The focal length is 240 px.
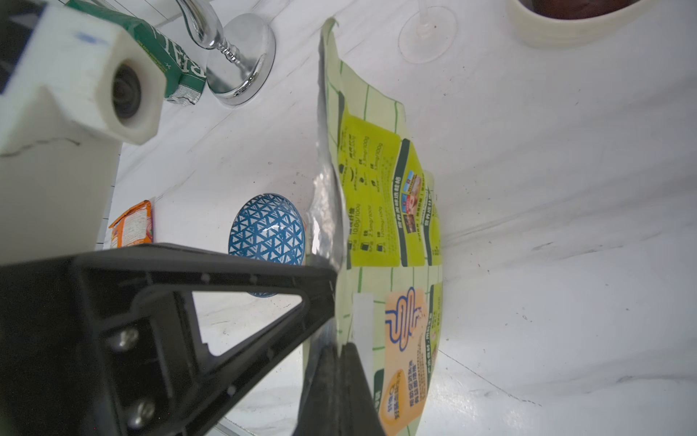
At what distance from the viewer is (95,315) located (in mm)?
62

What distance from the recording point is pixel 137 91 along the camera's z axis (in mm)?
78

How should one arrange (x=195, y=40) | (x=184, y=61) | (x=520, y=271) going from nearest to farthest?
(x=520, y=271) < (x=195, y=40) < (x=184, y=61)

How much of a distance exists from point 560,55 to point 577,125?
7.0 cm

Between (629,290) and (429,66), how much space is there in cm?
27.7

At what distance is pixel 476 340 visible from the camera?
0.238 meters

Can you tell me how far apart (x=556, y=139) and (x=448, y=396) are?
0.254 m

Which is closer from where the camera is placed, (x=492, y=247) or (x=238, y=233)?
(x=492, y=247)

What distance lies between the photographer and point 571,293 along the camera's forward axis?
213mm

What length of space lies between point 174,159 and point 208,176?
11.9 centimetres

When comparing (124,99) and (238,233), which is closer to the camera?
(124,99)

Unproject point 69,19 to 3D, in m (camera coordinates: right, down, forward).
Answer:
(-0.073, -0.050, 0.066)

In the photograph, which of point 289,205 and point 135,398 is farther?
point 289,205

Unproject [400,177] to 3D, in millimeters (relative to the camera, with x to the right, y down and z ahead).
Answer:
(38, -23, 149)

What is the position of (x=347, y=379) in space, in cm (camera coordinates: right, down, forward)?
(0.2, 4.3, 6.9)

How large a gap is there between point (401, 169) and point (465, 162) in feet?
0.502

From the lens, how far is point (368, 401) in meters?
0.063

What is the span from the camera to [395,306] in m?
0.125

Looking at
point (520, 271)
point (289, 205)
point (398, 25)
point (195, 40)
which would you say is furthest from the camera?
point (195, 40)

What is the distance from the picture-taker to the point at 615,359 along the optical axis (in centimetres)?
19.7

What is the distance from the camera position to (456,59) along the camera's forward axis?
0.282 metres

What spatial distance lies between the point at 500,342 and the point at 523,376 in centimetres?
3.0

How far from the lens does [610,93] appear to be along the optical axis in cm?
21.9
